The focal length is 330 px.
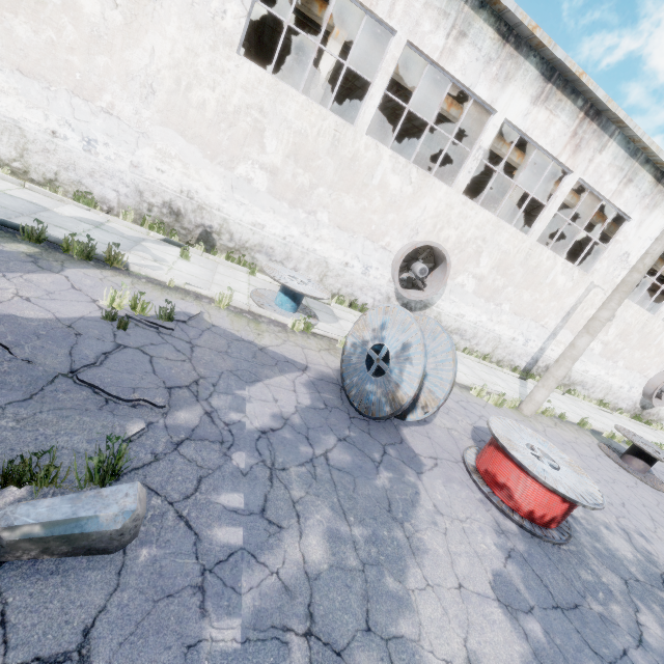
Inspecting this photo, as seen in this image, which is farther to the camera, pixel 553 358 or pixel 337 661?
pixel 553 358

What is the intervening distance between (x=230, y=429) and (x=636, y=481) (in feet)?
40.5

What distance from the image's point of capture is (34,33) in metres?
7.92

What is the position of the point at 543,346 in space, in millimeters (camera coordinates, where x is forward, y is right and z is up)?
(16031, 10195, -676)

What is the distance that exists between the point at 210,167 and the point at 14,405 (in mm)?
8654

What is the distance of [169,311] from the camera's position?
588cm

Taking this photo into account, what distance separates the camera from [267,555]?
10.3 ft

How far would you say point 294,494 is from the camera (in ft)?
12.8

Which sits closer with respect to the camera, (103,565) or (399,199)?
(103,565)

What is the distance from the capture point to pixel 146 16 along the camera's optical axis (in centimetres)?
819

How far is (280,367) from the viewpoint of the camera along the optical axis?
6375 millimetres

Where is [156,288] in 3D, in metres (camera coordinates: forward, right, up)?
(6.94, -3.67, 0.90)

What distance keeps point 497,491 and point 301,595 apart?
4.20 meters

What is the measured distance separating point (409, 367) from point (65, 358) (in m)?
4.76

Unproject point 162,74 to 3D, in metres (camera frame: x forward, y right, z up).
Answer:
(8.73, -4.46, 6.78)

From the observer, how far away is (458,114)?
43.9 feet

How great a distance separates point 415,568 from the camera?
3.75 meters

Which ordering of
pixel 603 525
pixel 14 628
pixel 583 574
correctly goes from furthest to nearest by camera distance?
pixel 603 525
pixel 583 574
pixel 14 628

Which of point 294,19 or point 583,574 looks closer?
point 583,574

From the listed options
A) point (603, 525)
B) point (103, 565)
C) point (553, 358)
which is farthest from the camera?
point (553, 358)

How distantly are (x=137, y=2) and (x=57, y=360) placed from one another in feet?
30.7

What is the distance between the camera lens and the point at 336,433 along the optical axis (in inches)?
210

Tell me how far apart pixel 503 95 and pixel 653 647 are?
44.1 ft
